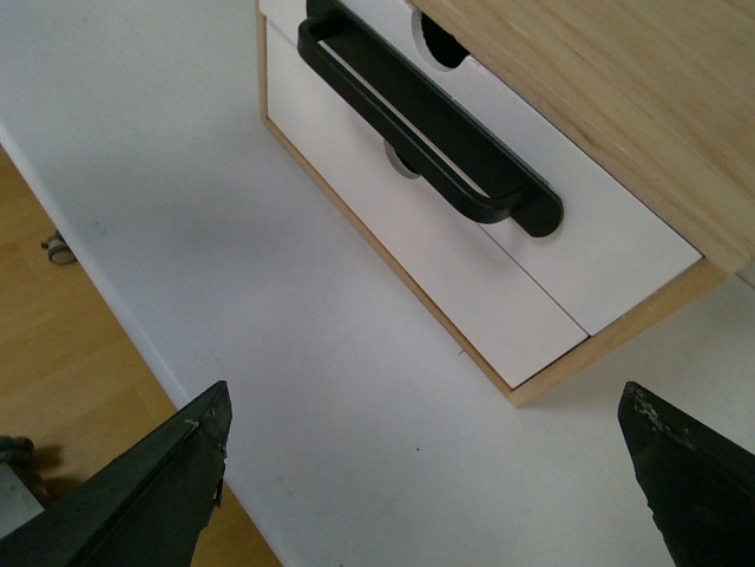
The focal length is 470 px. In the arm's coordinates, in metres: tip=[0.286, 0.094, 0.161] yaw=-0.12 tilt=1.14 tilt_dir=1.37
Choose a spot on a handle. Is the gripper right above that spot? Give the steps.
Handle: pixel (424, 118)
Where the gripper would land: (317, 539)
Gap right in the image ≈ 0.027 m
Gap up in the image ≈ 0.180 m
Image right, in the arm's axes = (cos(yaw), sin(yaw)) = (cos(-0.12), sin(-0.12)) = (0.993, -0.120)
Image up, in the arm's axes = (-sin(yaw), cos(yaw)) = (0.120, 0.993)
Move = gap right × image right + gap up × image up = 0.027 × (0.993, -0.120) + 0.180 × (0.120, 0.993) = (0.048, 0.175) m
New position = tip + move = (0.286, 0.094) + (0.048, 0.175) = (0.334, 0.269) m
Distance to move = √(0.048² + 0.175²) = 0.181 m
Lined up (within 0.02 m)? 0.181 ≥ 0.02, so no
